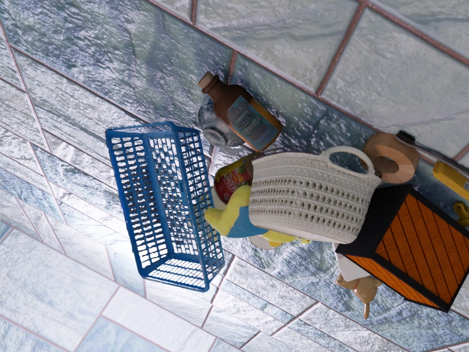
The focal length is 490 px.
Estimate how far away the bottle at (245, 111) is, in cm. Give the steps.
Endpoints: (202, 76), (273, 142)
Physical size: about 16.6 cm
Size in the image = sqrt((273 - 202)^2 + (142 - 76)^2) = 97 px
Distance from the camera = focal length * physical size / size in the image = 490 * 16.6 / 97 = 83.9 cm
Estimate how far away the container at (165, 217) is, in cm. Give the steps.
Endpoints: (149, 122), (184, 287)
Physical size: about 37.2 cm
Size in the image = sqrt((184 - 149)^2 + (287 - 122)^2) = 169 px
Distance from the camera = focal length * physical size / size in the image = 490 * 37.2 / 169 = 107.9 cm
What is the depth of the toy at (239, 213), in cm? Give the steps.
Endpoints: (242, 185), (307, 244)
Physical size: about 18.0 cm
Size in the image = sqrt((307 - 242)^2 + (244 - 185)^2) = 88 px
Distance from the camera = focal length * physical size / size in the image = 490 * 18.0 / 88 = 100.2 cm
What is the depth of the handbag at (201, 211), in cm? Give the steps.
Endpoints: (210, 188), (219, 240)
Physical size: about 12.9 cm
Size in the image = sqrt((219 - 210)^2 + (240 - 188)^2) = 53 px
Distance from the camera = focal length * physical size / size in the image = 490 * 12.9 / 53 = 119.3 cm
